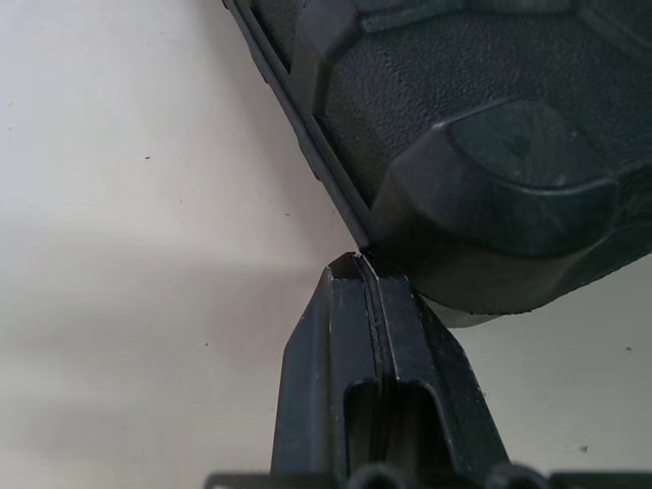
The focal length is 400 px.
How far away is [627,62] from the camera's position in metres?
0.079

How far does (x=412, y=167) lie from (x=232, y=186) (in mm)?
77

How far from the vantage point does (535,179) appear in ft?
0.208

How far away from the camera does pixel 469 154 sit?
0.064m

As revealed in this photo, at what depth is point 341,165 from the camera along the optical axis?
9.2 centimetres

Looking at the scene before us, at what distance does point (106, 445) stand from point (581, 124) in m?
0.130

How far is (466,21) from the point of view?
0.262 ft

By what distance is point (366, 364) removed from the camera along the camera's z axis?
6.0 cm

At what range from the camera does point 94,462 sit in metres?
0.101

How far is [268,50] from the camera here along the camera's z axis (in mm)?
113

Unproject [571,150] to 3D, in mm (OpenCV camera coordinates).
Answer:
(41, -16, 67)

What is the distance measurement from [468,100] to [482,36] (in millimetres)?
17

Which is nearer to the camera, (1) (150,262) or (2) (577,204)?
(2) (577,204)

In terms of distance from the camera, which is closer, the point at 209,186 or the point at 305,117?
the point at 305,117

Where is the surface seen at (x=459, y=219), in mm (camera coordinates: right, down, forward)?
(22, -4, 65)

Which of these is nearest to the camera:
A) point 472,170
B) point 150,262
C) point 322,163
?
point 472,170

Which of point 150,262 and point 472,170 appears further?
point 150,262

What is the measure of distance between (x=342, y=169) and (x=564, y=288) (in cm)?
5.6

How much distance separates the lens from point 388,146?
0.075 m

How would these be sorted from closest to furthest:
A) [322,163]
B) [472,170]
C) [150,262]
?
[472,170] < [322,163] < [150,262]

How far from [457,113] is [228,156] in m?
0.088

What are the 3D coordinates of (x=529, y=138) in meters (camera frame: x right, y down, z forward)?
(0.034, -0.018, 0.067)
